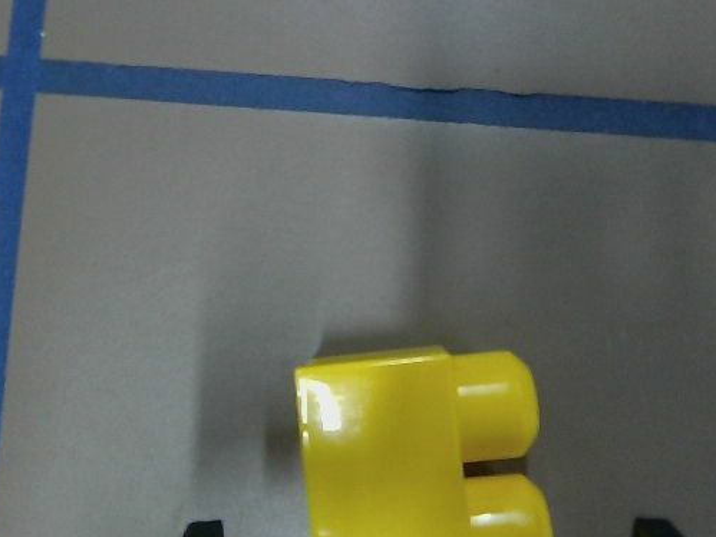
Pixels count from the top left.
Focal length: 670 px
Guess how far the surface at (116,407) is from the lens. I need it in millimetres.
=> 189 millimetres
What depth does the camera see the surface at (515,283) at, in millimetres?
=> 184 millimetres
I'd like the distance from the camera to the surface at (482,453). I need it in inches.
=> 6.3 inches
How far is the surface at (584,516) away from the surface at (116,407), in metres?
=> 0.134 metres
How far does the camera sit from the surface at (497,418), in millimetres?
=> 158 millimetres
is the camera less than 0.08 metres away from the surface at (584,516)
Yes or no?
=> No
